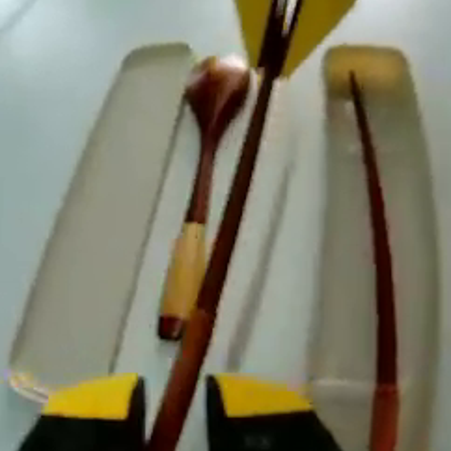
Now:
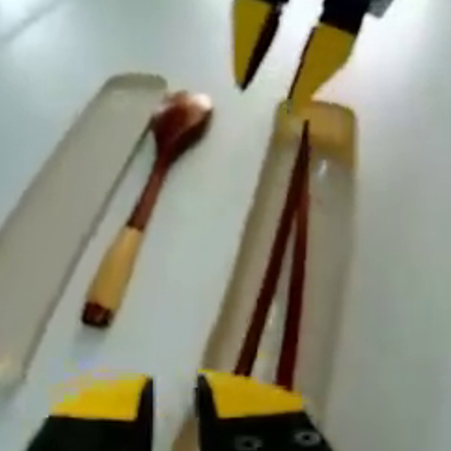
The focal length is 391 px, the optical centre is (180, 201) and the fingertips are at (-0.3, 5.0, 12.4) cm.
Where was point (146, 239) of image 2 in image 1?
[210, 232]
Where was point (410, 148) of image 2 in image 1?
out of view
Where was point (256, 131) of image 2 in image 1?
[303, 89]
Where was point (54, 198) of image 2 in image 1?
[98, 201]
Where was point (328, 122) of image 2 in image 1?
[376, 68]
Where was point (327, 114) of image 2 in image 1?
[372, 60]
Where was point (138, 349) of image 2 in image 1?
[225, 358]
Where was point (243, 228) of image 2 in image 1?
[313, 202]
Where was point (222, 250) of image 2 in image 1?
[297, 231]
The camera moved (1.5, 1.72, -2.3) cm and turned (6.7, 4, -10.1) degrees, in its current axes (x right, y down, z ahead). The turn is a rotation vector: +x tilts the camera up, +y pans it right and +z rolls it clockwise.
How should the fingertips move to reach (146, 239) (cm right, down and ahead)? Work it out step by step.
Same point in image 1: (210, 232)
Lens distortion: small
Corrected for the turn = (210, 232) rotated by (-6.7, -4, 10.1) degrees = (173, 281)
Shift in y = 281 - 239 = 42 px
Pixels from centre = 281 - 201 = 80 px
Depth = (focal length * move down - pixels from centre * move ahead) / shift = (391 * 1.72 - 80 * (-2.3)) / 42 = (672.52 - (-184)) / 42 = 856.52 / 42 = 20.4 cm
Right of the camera = (x - centre x) * depth / focal length = (146 - 180) * 20.4 / 391 = -1.8 cm
Down from the camera = (y - centre y) * depth / focal length = (239 - 201) * 20.4 / 391 = 2.0 cm
Offset = (right, down, depth) - fingertips = (-1.8, 2.0, 20.4) - (-0.3, 5.0, 12.4) = (-1.5, -3.0, 8.0) cm
If I closed now, would that point be between the fingertips? no
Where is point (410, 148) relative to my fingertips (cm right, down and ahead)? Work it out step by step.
Same point in image 1: out of view, so can't triangulate
Depth by eye: about 22.8 cm
Right of the camera: about 15.5 cm
Down from the camera: about -3.6 cm
Offset = (right, down, depth) - fingertips = (15.5, -3.6, 22.8) - (-0.3, 5.0, 12.4) = (15.8, -8.6, 10.4) cm
If I closed now, would that point be between the fingertips? no
